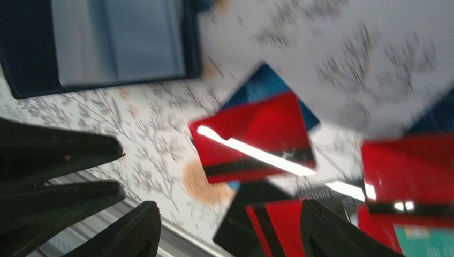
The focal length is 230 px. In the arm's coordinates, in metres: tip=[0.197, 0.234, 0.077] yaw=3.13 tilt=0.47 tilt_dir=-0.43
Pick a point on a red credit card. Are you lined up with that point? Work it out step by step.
Red credit card: at (251, 139)
Spot straight below the gripper: (277, 155)
Error right in the picture ≈ -0.019 m
Error up in the picture ≈ 0.010 m
Picture right, in the arm's axes = (cos(yaw), sin(yaw)) = (cos(3.13), sin(3.13)) = (-1.000, 0.012)
Picture up, in the arm's axes = (-sin(yaw), cos(yaw)) = (-0.012, -1.000)
Move = error right * picture right + error up * picture up = -0.019 * (-1.000, 0.012) + 0.010 * (-0.012, -1.000) = (0.019, -0.010) m
Goal = tip + move = (0.197, 0.234) + (0.019, -0.010) = (0.216, 0.224) m
Length of the move = sqrt(0.019^2 + (-0.010)^2) = 0.021 m
Lined up (within 0.02 m)? 0.021 >= 0.02, so no
